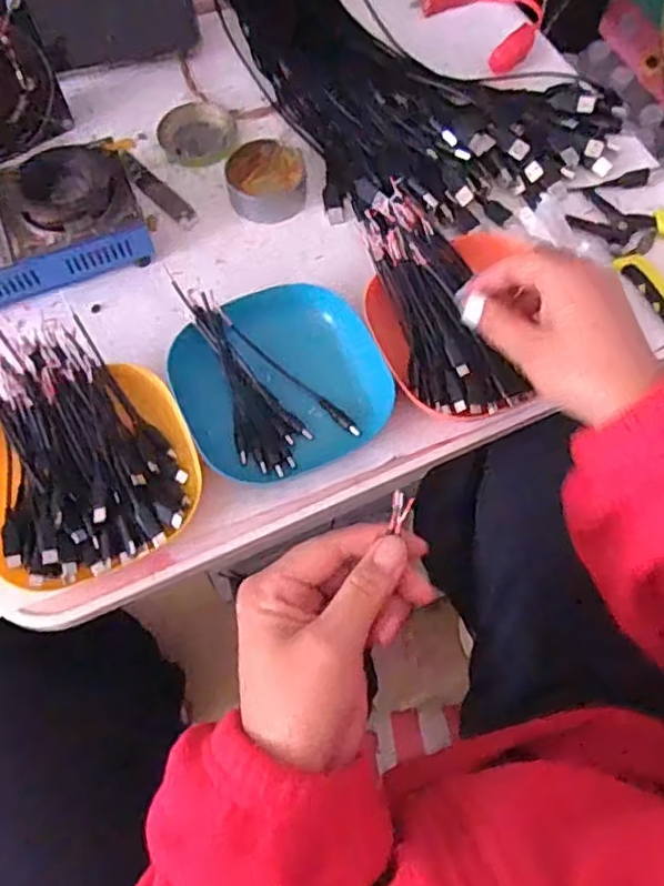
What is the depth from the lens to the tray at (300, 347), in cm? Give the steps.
Opposite edges: (189, 428), (372, 337)
Real size parallel to the image plane ≈ 14.3 cm
Size in pixels = √((372 - 189)² + (428 - 337)²) = 204 px
Focal length ≈ 680 px
Depth = focal length × real size / size in pixels = 680 × 14.3 / 204 = 47.7 cm
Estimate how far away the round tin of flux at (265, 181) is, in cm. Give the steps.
Opposite edges: (267, 138), (267, 225)
Real size parallel to the image plane ≈ 7.0 cm
Size in pixels = 225 - 138 = 87 px
Depth = focal length × real size / size in pixels = 680 × 7.0 / 87 = 54.7 cm
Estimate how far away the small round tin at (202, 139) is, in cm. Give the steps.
Opposite edges: (156, 133), (238, 133)
Real size parallel to the image plane ≈ 7.1 cm
Size in pixels = 238 - 156 = 82 px
Depth = focal length × real size / size in pixels = 680 × 7.1 / 82 = 58.9 cm
